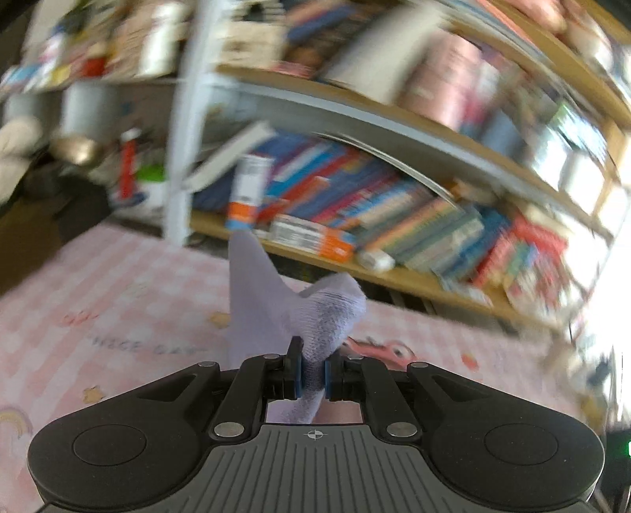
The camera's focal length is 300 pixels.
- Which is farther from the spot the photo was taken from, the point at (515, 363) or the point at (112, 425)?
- the point at (515, 363)
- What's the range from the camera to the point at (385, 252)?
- 57.9 centimetres
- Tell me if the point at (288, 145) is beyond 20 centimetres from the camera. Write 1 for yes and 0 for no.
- 1
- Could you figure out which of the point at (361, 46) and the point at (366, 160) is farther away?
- the point at (366, 160)
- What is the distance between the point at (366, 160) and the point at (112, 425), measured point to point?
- 53.0 centimetres
